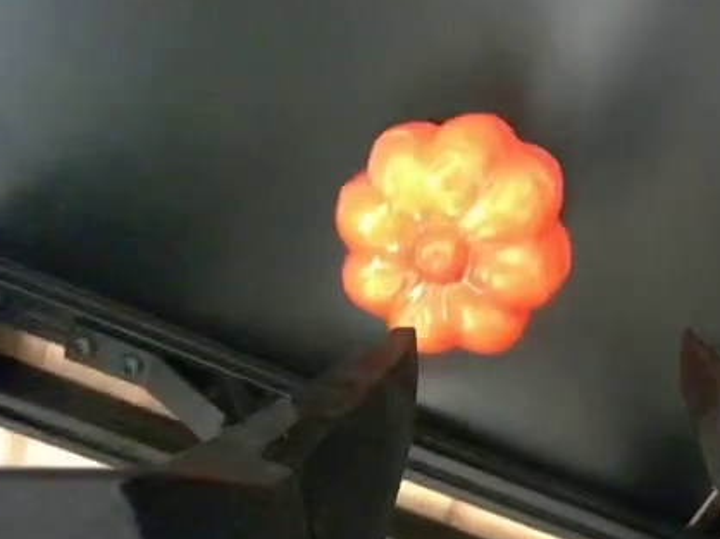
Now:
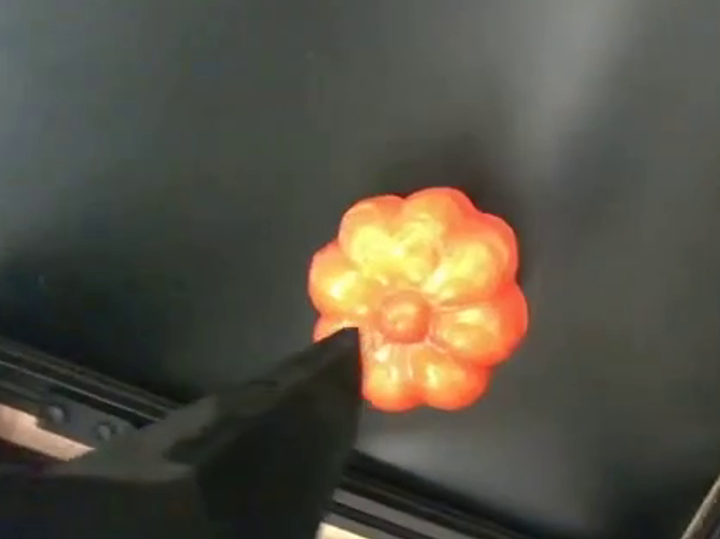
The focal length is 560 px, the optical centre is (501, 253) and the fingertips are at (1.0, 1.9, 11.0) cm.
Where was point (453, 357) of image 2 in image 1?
[491, 299]
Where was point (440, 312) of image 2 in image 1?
[478, 250]
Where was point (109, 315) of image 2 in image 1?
[130, 246]
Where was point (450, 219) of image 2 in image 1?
[490, 149]
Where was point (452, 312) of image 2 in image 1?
[490, 251]
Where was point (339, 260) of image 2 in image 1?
[369, 192]
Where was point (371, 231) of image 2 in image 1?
[404, 161]
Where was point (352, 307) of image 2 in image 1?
[382, 243]
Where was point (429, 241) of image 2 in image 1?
[468, 174]
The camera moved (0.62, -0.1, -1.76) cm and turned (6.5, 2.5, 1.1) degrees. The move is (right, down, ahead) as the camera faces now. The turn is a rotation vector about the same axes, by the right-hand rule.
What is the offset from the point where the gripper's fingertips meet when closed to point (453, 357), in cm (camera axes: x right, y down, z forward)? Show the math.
Same point in image 1: (491, 299)
Lens distortion: small
Corrected for the turn = (491, 299) rotated by (-6.5, -2.5, -1.1) degrees = (468, 364)
Parallax in x = 468 − 453 = 15 px
Pixels from centre = 468 − 501 = -33 px
Depth = (focal length × move right − pixels from centre × move ahead) / parallax = (560 × 0.62 − (-33) × (-1.76)) / 15 = (347.2 − 58.08) / 15 = 289.12 / 15 = 19.3 cm
Right of the camera = (x − centre x) × depth / focal length = (453 − 501) × 19.3 / 560 = -1.7 cm
Down from the camera = (y − centre y) × depth / focal length = (357 − 253) × 19.3 / 560 = 3.6 cm
Offset = (right, down, depth) − fingertips = (-1.7, 3.6, 19.3) − (1.0, 1.9, 11.0) = (-2.7, 1.7, 8.3) cm
Between the fingers? no
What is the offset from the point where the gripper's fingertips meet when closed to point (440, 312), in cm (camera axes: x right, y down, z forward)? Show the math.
Same point in image 1: (478, 250)
Lens distortion: small
Corrected for the turn = (478, 250) rotated by (-6.5, -2.5, -1.1) degrees = (454, 315)
Parallax in x = 454 − 440 = 14 px
Pixels from centre = 454 − 501 = -47 px
Depth = (focal length × move right − pixels from centre × move ahead) / parallax = (560 × 0.62 − (-47) × (-1.76)) / 14 = (347.2 − 82.72) / 14 = 264.48 / 14 = 18.9 cm
Right of the camera = (x − centre x) × depth / focal length = (440 − 501) × 18.9 / 560 = -2.1 cm
Down from the camera = (y − centre y) × depth / focal length = (312 − 253) × 18.9 / 560 = 2.0 cm
Offset = (right, down, depth) − fingertips = (-2.1, 2.0, 18.9) − (1.0, 1.9, 11.0) = (-3.1, 0.1, 7.9) cm
Between the fingers? no
